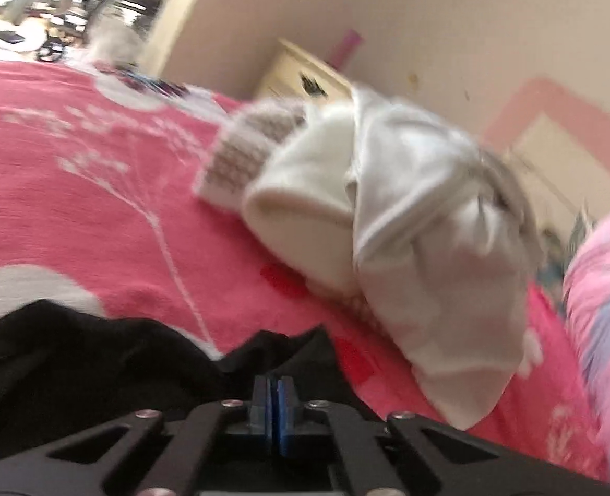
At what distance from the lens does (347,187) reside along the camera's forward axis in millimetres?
309

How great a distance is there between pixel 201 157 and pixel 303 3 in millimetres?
1276

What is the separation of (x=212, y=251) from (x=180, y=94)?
30.5cm

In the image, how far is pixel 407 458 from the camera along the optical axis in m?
0.072

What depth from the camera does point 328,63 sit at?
1285mm

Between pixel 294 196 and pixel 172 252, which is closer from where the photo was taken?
pixel 172 252

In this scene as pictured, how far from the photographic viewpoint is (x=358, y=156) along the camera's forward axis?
32.2cm

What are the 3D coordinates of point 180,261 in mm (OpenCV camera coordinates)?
(-86, 9, 262)

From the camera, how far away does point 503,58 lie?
116.4cm

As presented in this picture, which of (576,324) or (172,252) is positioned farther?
(576,324)

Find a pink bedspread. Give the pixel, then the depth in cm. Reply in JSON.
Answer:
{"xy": [8, 188], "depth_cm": 21.3}

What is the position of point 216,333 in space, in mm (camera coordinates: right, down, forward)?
(-54, 52, 231)

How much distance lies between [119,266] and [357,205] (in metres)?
0.178

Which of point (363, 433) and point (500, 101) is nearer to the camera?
point (363, 433)

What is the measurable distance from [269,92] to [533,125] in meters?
0.939

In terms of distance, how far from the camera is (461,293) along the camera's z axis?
290mm

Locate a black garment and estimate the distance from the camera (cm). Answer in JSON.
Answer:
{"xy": [60, 381], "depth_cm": 14.6}

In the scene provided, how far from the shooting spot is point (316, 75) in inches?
47.92

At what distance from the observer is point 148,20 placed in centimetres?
140.8

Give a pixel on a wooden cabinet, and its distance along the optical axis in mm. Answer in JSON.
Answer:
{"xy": [300, 73], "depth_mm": 1275}
